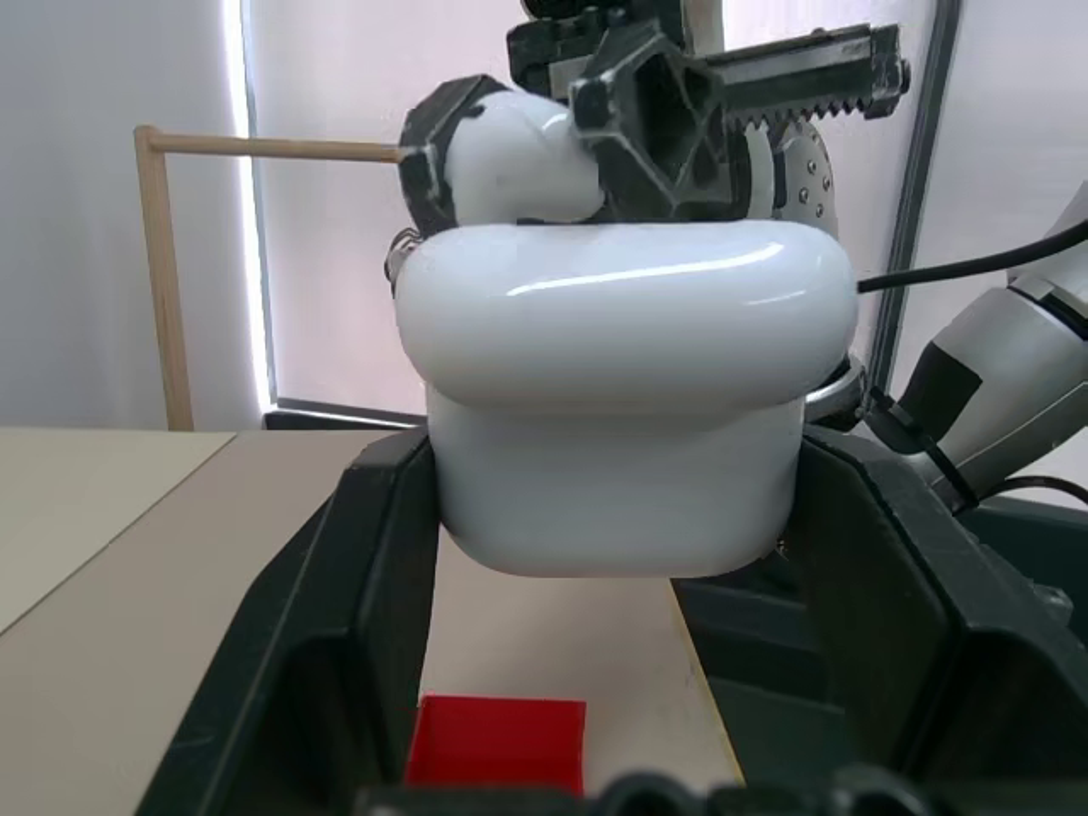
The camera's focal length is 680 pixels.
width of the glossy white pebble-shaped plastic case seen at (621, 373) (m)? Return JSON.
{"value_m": 0.046}
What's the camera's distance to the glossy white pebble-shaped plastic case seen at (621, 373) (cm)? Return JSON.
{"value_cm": 7.3}
